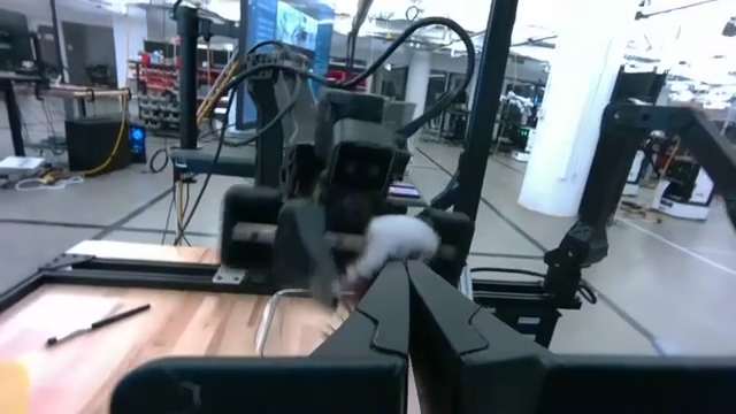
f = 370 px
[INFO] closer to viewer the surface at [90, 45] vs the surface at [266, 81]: surface at [266, 81]
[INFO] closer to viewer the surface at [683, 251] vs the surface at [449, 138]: surface at [683, 251]
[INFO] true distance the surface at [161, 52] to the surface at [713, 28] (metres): 6.21
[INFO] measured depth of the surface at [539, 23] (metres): 4.26
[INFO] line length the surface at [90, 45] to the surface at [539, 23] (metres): 5.15
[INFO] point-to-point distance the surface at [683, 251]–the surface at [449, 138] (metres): 2.94
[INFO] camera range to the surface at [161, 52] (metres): 4.50
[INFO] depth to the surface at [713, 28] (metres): 3.92
